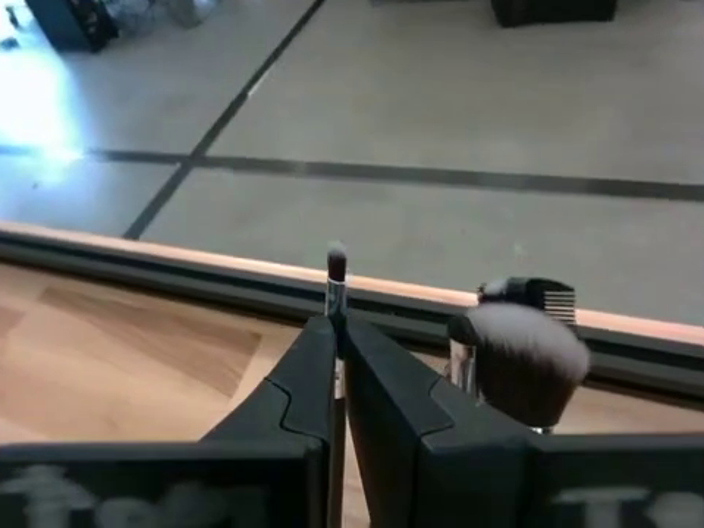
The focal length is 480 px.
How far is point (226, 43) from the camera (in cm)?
266.0
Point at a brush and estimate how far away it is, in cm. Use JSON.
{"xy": [533, 357], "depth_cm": 10.1}
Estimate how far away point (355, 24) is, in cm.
247.2
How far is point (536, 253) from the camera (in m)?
1.290
